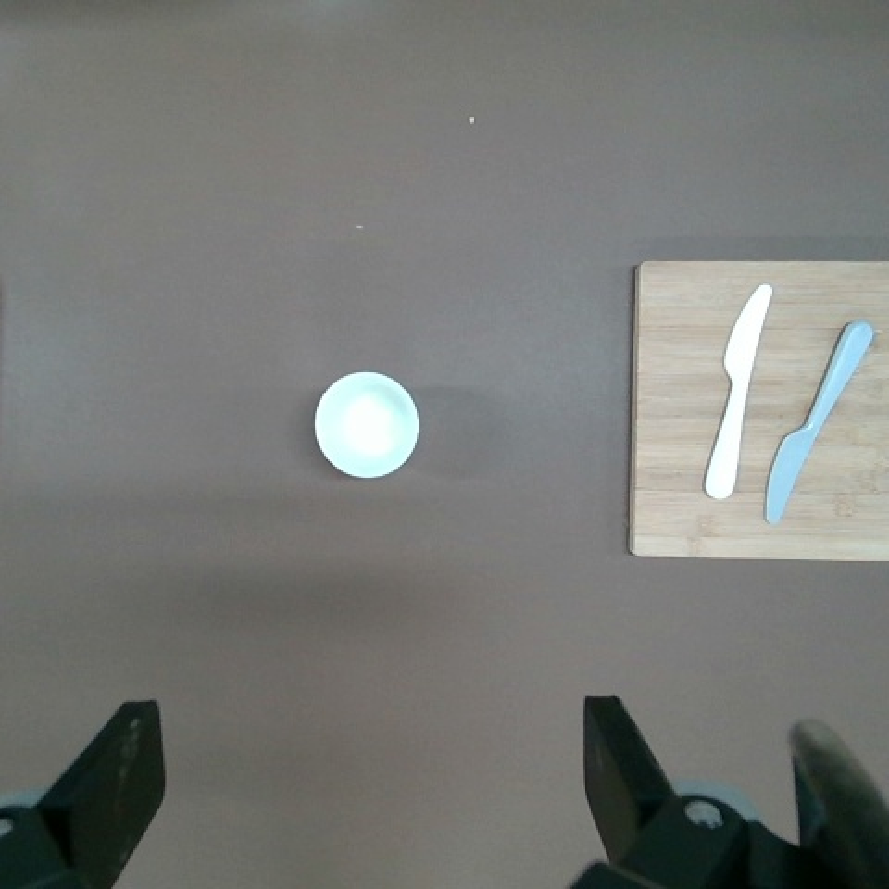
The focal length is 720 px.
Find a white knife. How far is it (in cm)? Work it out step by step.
Pixel: (745, 334)
Edges: (715, 496), (754, 291)
Apparent span = sqrt((754 - 715)**2 + (496 - 291)**2) = 209 px
Actual span ~ 16.7 cm
Distance from the camera = focal length * actual span / apparent span = 720 * 16.7 / 209 = 57.5 cm
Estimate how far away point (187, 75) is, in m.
0.60
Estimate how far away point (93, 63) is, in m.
0.60
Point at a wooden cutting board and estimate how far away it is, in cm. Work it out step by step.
Pixel: (873, 500)
Edges: (818, 557), (820, 263)
Apparent span = sqrt((820 - 818)**2 + (557 - 263)**2) = 294 px
Actual span ~ 23.6 cm
Distance from the camera = focal length * actual span / apparent span = 720 * 23.6 / 294 = 57.8 cm
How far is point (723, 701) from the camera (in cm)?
59.8
